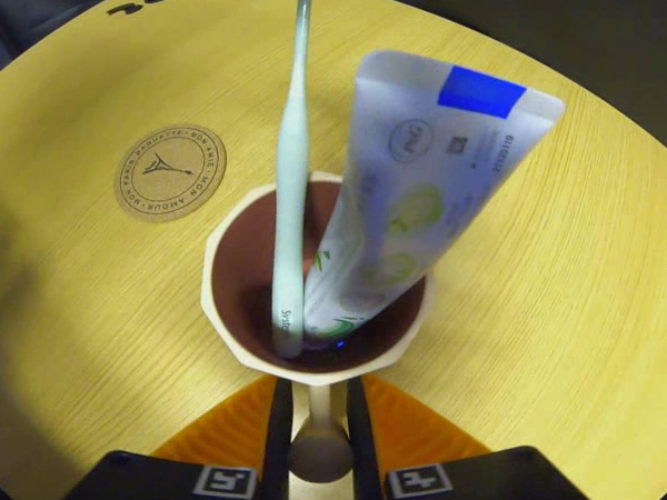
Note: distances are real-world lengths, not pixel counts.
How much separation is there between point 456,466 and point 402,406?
0.046 meters

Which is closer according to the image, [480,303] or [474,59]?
[480,303]

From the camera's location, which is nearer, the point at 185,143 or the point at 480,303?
the point at 480,303

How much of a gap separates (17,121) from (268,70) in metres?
0.316

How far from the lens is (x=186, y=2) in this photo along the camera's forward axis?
0.341 m

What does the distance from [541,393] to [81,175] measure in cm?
38.1

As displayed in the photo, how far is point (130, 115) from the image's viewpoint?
259mm

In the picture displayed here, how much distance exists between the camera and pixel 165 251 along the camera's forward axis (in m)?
0.211

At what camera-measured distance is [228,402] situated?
0.384 ft

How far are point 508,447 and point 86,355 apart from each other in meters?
0.270

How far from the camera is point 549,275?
0.206 meters

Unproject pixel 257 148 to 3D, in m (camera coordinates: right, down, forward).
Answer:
(-0.054, -0.082, 0.242)

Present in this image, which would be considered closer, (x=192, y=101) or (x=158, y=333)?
(x=158, y=333)

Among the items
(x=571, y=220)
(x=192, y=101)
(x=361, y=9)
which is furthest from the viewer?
(x=361, y=9)

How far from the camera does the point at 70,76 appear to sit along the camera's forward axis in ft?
0.952

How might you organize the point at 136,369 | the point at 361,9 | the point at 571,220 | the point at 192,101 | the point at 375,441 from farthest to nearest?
the point at 361,9 → the point at 192,101 → the point at 571,220 → the point at 136,369 → the point at 375,441

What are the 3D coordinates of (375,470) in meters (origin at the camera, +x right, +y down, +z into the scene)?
(0.012, 0.068, 0.079)

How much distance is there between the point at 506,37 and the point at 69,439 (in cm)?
56.7

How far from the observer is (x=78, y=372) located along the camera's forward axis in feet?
0.579

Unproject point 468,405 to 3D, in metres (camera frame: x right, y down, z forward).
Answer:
(0.078, 0.102, 0.177)

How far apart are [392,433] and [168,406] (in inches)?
5.56

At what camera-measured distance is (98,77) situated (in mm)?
285

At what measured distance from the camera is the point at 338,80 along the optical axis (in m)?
0.269
